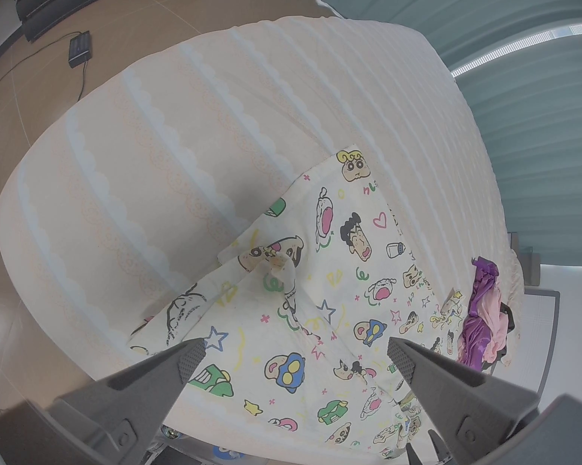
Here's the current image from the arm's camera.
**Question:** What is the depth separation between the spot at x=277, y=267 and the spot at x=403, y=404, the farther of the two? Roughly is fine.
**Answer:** 9 cm

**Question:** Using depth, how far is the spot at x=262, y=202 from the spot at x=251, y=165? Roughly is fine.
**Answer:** 4 cm

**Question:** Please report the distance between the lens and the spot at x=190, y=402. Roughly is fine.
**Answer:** 14 cm

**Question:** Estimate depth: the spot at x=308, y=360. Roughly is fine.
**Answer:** 17 cm

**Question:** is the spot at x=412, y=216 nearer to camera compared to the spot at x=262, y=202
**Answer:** no

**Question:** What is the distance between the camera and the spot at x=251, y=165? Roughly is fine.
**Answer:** 19 cm

